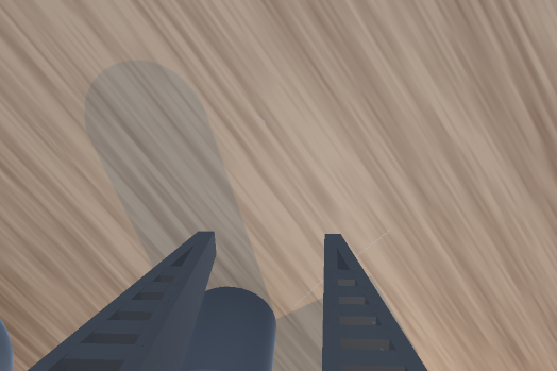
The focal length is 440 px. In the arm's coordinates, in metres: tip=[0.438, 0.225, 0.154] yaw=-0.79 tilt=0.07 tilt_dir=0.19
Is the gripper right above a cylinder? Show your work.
Cylinder: at (231, 339)
Spot straight below the gripper: (285, 144)
Gap right in the image ≈ -0.019 m
Gap up in the image ≈ -0.066 m
Image right, in the arm's axes = (cos(yaw), sin(yaw)) = (cos(-0.79), sin(-0.79)) = (0.704, -0.710)
Image up, in the arm's axes = (-sin(yaw), cos(yaw)) = (0.710, 0.704)
Move = gap right * image right + gap up * image up = -0.019 * (0.704, -0.710) + (-0.066) * (0.710, 0.704) = (-0.060, -0.033) m
New position = tip + move = (0.438, 0.225) + (-0.060, -0.033) = (0.378, 0.192) m
Length of the move = sqrt((-0.060)^2 + (-0.033)^2) = 0.068 m
Lined up (within 0.02 m)? 0.068 >= 0.02, so no
